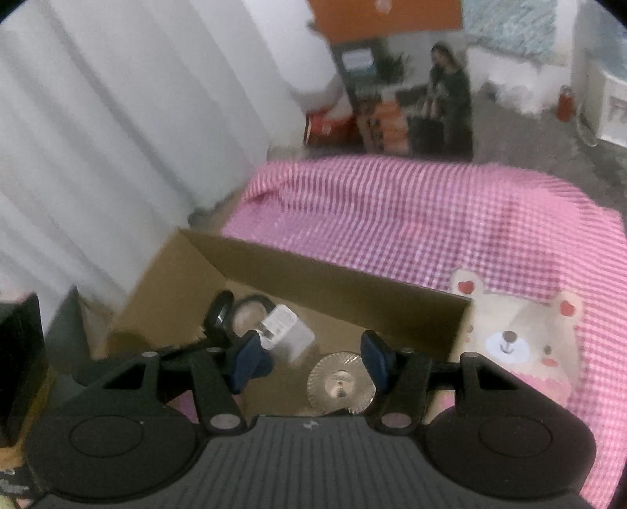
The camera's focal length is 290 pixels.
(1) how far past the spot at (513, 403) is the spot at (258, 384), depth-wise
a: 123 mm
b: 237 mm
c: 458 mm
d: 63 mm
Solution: b
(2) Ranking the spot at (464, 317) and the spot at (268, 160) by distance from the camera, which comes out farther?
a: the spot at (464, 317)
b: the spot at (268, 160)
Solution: b
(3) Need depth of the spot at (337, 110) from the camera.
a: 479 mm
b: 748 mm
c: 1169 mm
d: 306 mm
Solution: c
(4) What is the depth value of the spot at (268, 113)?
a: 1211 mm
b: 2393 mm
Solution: a
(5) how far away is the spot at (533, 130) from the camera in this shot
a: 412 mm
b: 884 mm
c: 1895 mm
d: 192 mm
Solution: b
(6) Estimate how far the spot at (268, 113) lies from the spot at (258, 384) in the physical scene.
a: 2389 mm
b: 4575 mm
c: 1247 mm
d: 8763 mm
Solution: c
